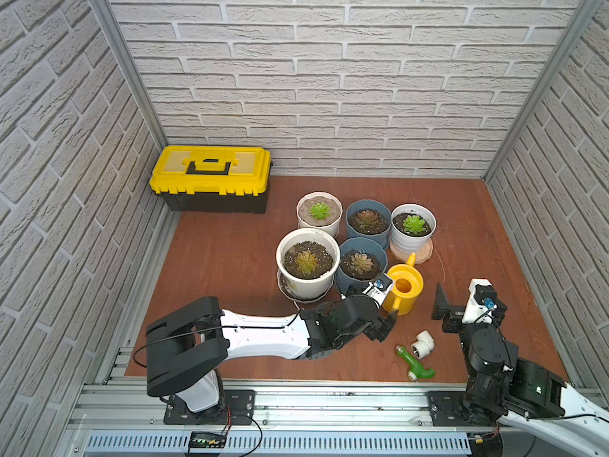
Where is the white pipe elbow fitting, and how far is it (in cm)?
(424, 342), 82.7 cm
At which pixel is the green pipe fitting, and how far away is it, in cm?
(416, 372), 78.6 cm
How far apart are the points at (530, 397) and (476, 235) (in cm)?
60.6
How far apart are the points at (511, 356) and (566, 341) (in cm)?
52.9
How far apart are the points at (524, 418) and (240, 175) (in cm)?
86.9
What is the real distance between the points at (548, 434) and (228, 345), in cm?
62.2
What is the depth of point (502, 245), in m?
1.053
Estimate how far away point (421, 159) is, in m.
1.204
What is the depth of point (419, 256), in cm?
100.7
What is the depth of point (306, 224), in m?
0.940
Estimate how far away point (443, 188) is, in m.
1.224
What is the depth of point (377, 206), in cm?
98.9
